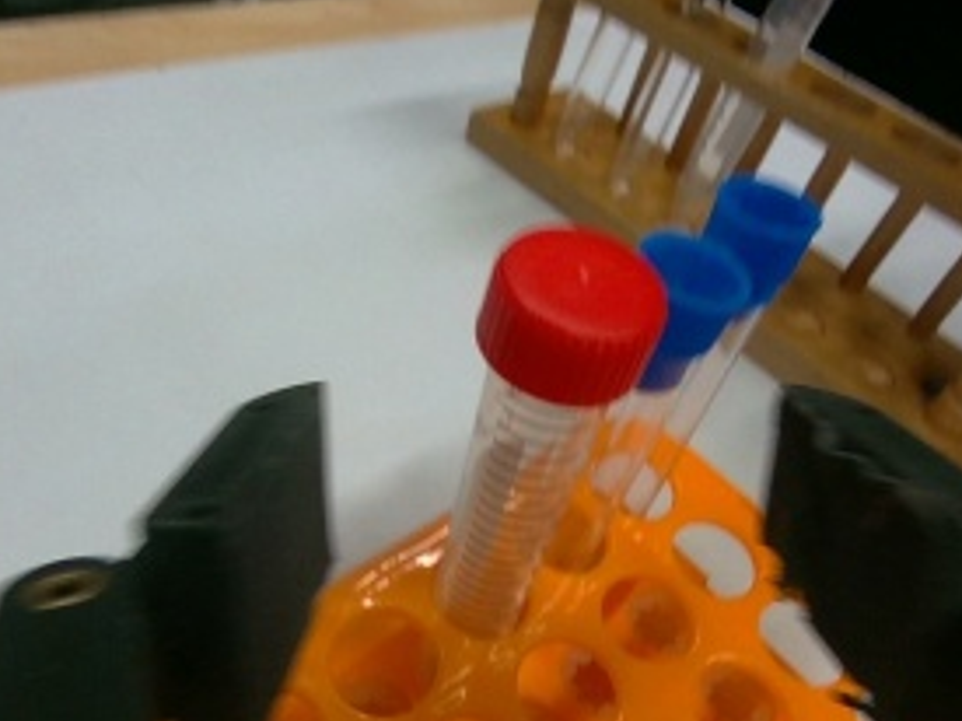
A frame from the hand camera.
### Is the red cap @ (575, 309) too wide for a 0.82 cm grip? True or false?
true

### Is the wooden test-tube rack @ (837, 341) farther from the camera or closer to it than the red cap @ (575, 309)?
farther

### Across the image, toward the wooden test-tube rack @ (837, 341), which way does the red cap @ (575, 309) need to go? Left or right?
right

